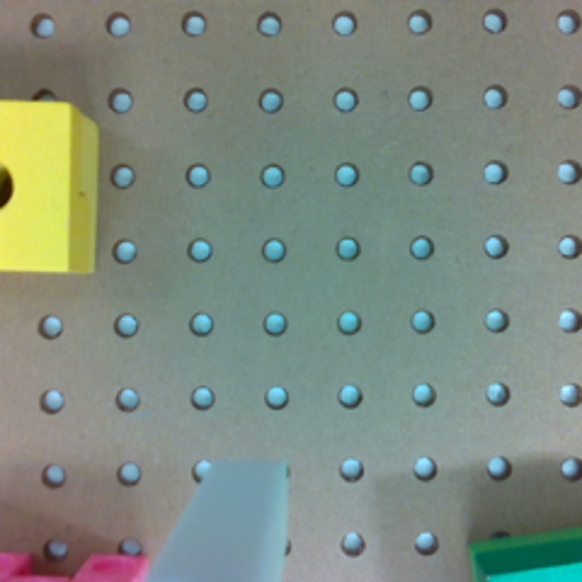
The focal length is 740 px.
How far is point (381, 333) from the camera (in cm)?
25.5
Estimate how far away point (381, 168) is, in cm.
25.4
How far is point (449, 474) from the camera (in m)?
0.26
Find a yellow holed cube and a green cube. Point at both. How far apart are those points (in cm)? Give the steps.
Yellow holed cube: at (15, 185), depth ≈ 22.4 cm
Green cube: at (573, 554), depth ≈ 23.6 cm
Offset in the image plane ≈ 20.5 cm
Depth offset = 23.6 - 22.4 = 1.2 cm
Total distance = sqrt(offset in the image plane^2 + depth offset^2) = sqrt(20.5^2 + 1.2^2) = 20.5 cm
